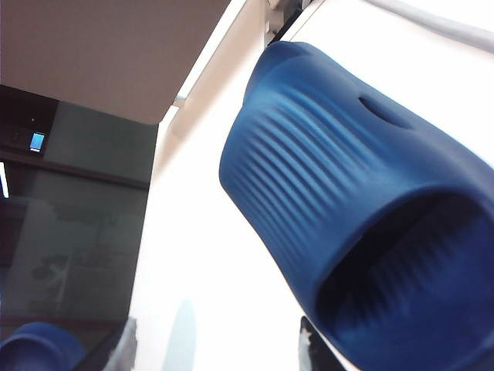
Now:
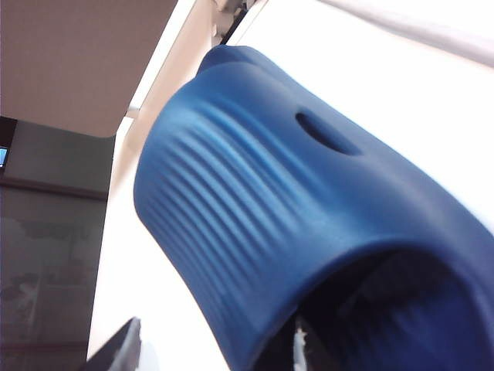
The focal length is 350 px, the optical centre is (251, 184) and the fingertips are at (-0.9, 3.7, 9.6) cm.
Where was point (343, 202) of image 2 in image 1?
[401, 160]
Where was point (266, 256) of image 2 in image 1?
[339, 200]
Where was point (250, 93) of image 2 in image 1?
[322, 80]
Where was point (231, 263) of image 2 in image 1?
[308, 208]
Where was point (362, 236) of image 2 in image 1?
[417, 182]
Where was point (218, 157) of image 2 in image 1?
[300, 128]
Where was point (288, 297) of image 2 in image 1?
[355, 228]
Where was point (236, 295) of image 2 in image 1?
[311, 232]
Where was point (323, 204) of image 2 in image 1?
[386, 161]
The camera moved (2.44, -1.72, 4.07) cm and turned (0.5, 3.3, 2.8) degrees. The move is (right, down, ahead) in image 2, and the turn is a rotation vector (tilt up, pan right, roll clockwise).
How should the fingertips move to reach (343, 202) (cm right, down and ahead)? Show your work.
In image 1: (401, 160)
Lens distortion: small
Corrected for the turn = (401, 160) rotated by (-0.5, -3.3, -2.8) degrees = (376, 157)
Disparity in y = 157 - 202 = -45 px
Pixels from centre = 157 - 184 = -27 px
Depth = (focal length × move down - pixels from centre × move ahead) / disparity = (350 × (-1.72) - (-27) × 4.07) / (-45) = (-602 - (-109.89)) / (-45) = -492.11 / (-45) = 10.9 cm
Right of the camera = (x - centre x) × depth / focal length = (343 - 251) × 10.9 / 350 = 2.9 cm
Down from the camera = (y - centre y) × depth / focal length = (202 - 184) × 10.9 / 350 = 0.6 cm
From the fingertips = (right, down, depth) - fingertips = (2.9, 0.6, 10.9) - (-0.9, 3.7, 9.6) = (3.8, -3.1, 1.3) cm
Between the fingers? no
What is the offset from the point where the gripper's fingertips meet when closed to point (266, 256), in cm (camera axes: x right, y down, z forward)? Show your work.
In image 1: (339, 200)
Lens distortion: small
Corrected for the turn = (339, 200) rotated by (-0.5, -3.3, -2.8) degrees = (319, 199)
Disparity in y = 199 - 256 = -57 px
Pixels from centre = 199 - 184 = 15 px
Depth = (focal length × move down - pixels from centre × move ahead) / disparity = (350 × (-1.72) - 15 × 4.07) / (-57) = (-602 - 61.05) / (-57) = -663.05 / (-57) = 11.6 cm
Right of the camera = (x - centre x) × depth / focal length = (266 - 251) × 11.6 / 350 = 0.5 cm
Down from the camera = (y - centre y) × depth / focal length = (256 - 184) × 11.6 / 350 = 2.4 cm
From the fingertips = (right, down, depth) - fingertips = (0.5, 2.4, 11.6) - (-0.9, 3.7, 9.6) = (1.4, -1.3, 2.0) cm
Between the fingers? no
